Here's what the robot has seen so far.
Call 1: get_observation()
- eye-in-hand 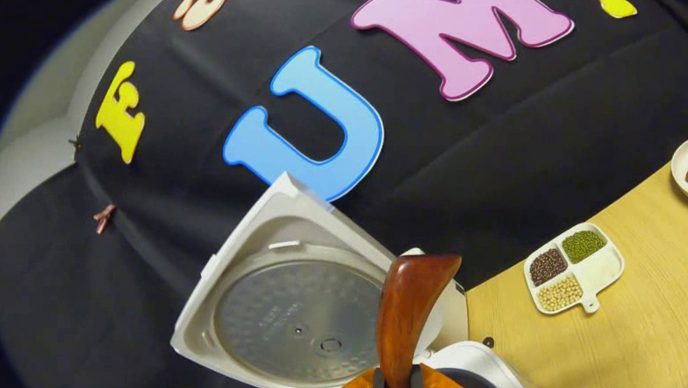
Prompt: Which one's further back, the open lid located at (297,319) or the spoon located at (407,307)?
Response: open lid

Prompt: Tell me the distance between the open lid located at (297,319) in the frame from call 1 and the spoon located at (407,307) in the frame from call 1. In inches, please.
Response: 6.4

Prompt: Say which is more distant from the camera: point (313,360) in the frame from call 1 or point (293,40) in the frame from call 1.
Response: point (293,40) in the frame from call 1

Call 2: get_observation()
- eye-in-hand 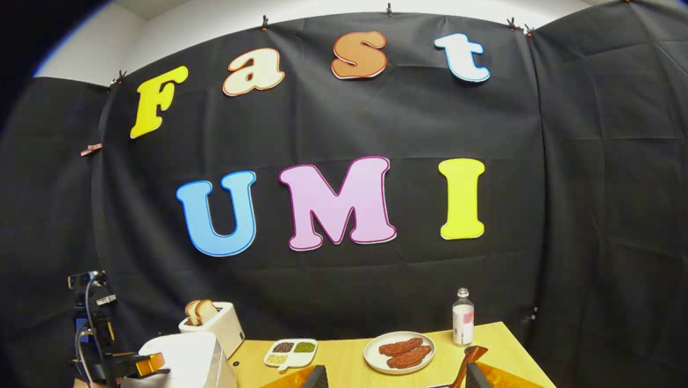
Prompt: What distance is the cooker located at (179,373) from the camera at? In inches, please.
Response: 15.8

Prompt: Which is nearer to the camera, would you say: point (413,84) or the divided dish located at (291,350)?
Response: divided dish located at (291,350)

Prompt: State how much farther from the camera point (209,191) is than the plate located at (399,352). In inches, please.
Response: 12.1

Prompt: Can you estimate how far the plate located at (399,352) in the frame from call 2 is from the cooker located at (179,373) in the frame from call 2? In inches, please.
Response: 22.9

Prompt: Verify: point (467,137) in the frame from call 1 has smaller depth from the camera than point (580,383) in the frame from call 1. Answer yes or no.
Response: No.

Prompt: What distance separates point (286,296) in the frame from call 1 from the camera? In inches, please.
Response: 8.6

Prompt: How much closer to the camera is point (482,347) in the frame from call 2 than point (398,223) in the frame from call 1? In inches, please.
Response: 7.6

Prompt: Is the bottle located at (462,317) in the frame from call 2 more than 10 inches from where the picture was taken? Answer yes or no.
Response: Yes.

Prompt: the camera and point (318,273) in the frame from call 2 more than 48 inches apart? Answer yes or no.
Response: No.

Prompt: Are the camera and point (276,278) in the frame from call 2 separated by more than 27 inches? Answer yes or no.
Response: Yes.

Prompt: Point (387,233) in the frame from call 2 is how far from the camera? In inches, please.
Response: 35.5

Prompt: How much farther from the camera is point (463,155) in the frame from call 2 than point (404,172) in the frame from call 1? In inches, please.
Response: 14.1

